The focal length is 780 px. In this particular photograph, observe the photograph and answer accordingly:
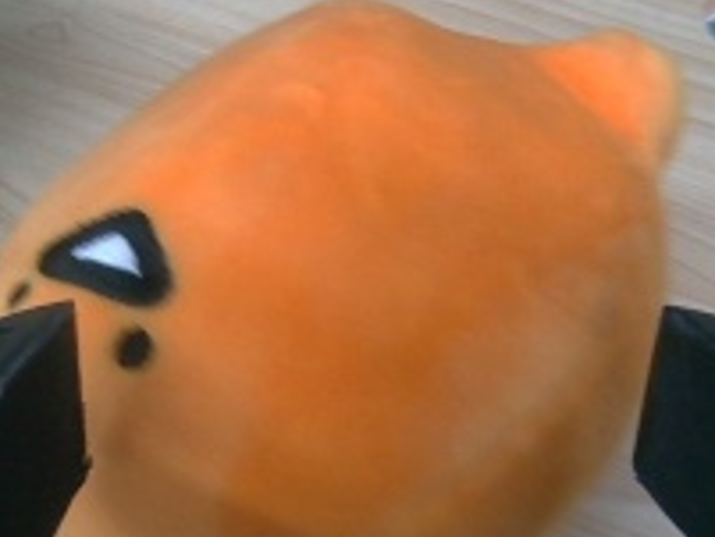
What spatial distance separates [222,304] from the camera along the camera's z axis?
108mm

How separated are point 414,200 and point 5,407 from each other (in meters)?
0.066

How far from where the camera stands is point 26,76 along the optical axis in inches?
11.48

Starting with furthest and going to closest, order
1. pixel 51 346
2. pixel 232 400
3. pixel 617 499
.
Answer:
pixel 617 499 > pixel 232 400 > pixel 51 346

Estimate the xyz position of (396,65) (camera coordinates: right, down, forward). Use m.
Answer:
(0.006, -0.033, 0.129)

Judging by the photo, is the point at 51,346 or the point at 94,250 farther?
the point at 94,250

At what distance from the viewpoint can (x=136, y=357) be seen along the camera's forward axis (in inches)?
3.69

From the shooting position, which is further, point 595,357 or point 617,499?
point 617,499

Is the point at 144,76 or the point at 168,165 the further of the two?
the point at 144,76

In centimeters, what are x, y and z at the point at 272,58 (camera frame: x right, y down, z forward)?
(-1.5, -3.5, 13.3)

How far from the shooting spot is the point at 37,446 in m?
0.078

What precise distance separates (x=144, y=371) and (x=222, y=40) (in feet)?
0.716

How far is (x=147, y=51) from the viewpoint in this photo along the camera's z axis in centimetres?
29.1

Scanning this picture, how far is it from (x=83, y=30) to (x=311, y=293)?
0.240m

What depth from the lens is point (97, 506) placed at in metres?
0.088

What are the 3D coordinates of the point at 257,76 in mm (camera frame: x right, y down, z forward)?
(-17, -32, 130)

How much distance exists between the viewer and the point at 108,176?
0.415 feet

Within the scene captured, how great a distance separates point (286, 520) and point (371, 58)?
7.5 centimetres

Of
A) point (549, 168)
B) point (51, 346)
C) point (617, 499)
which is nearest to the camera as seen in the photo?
point (51, 346)

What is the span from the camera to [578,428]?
0.114 metres

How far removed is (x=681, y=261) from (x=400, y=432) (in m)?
0.141

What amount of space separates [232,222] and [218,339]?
0.059 ft

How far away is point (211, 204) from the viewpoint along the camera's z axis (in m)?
0.115
